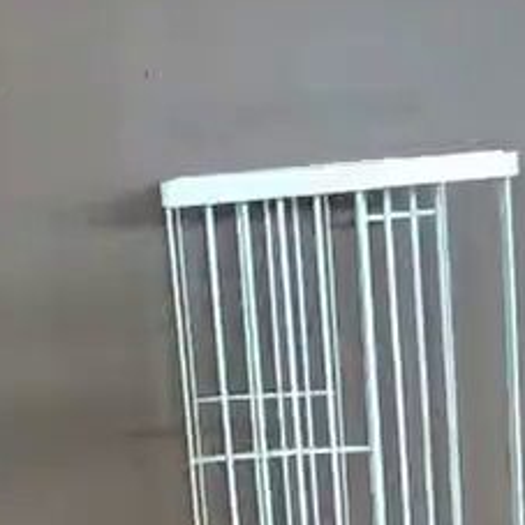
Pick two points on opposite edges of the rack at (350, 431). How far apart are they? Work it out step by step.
Real span ≈ 23.7 cm
Edges: (187, 470), (522, 444)
Span in pixels = √((522 - 187)² + (470 - 444)²) = 336 px
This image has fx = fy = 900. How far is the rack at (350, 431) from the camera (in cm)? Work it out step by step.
Depth = focal length × real span / span in pixels = 900 × 23.7 / 336 = 63.5 cm
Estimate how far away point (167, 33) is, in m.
0.60
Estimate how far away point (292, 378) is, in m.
0.63
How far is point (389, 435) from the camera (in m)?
0.64
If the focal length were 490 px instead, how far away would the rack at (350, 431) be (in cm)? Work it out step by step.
Depth = focal length × real span / span in pixels = 490 × 23.7 / 336 = 34.6 cm
